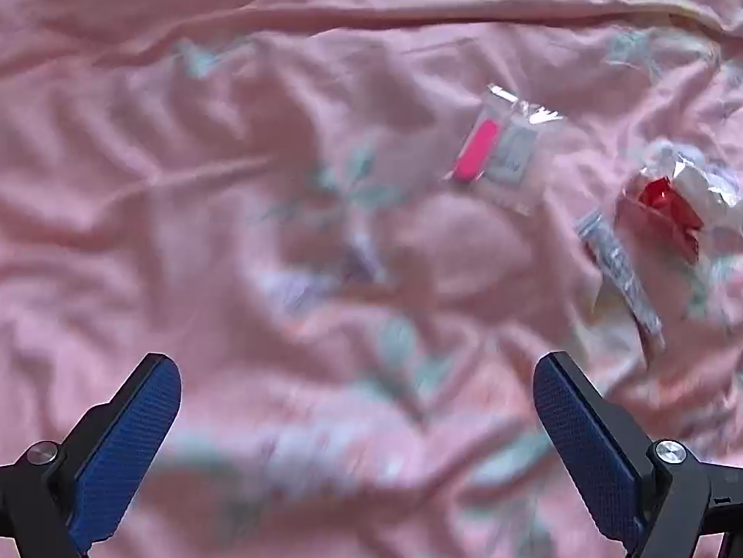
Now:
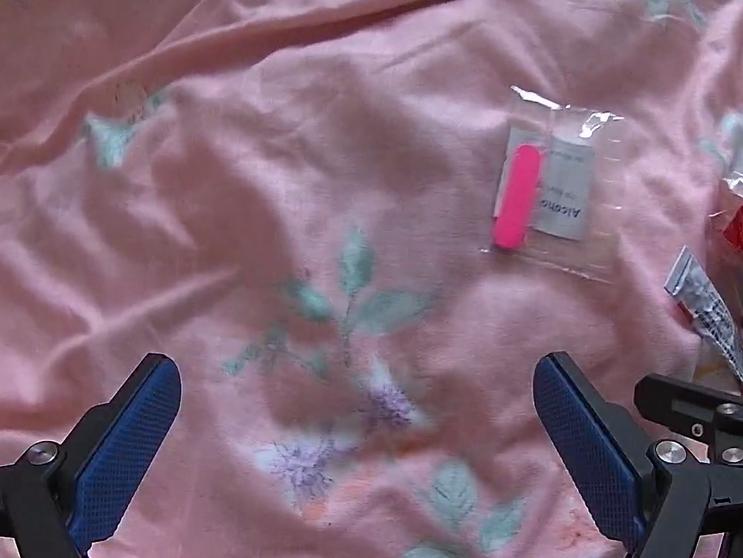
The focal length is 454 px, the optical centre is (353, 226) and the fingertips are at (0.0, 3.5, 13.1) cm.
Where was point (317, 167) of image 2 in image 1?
[347, 104]
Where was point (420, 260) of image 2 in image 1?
[403, 173]
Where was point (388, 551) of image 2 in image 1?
[341, 374]
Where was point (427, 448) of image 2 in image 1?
[384, 302]
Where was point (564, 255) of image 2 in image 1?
[502, 192]
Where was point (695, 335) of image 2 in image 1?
[597, 270]
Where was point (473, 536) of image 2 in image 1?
[408, 377]
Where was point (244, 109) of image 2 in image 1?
[306, 58]
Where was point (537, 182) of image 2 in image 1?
[492, 144]
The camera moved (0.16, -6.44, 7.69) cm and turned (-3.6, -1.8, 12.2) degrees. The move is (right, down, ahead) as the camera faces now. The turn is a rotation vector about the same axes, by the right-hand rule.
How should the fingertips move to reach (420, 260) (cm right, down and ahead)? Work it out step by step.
Match in image 1: (403, 173)
Lens distortion: small
With the camera's turn undone = (403, 173) rotated by (3.6, 1.8, -12.2) degrees = (402, 133)
Disparity in y = 133 - 260 = -127 px
Pixels from centre = 133 - 226 = -93 px
Depth = (focal length * move down - pixels from centre * move ahead) / disparity = (454 * (-6.44) - (-93) * 7.69) / (-127) = (-2923.76 - (-715.17)) / (-127) = -2208.59 / (-127) = 17.4 cm
Right of the camera = (x - centre x) * depth / focal length = (420 - 353) * 17.4 / 454 = 2.6 cm
Down from the camera = (y - centre y) * depth / focal length = (260 - 226) * 17.4 / 454 = 1.3 cm
Offset = (right, down, depth) - fingertips = (2.6, 1.3, 17.4) - (0.0, 3.5, 13.1) = (2.6, -2.2, 4.3) cm
Between the fingers? no
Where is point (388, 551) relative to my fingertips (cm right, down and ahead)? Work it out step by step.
Match in image 1: (341, 374)
Lens distortion: too large to triangulate
Depth by eye ~ 13.7 cm
Right of the camera ~ 1.3 cm
Down from the camera ~ 12.0 cm
Offset = (right, down, depth) - fingertips = (1.3, 12.0, 13.7) - (0.0, 3.5, 13.1) = (1.3, 8.5, 0.6) cm
Between the fingers? no
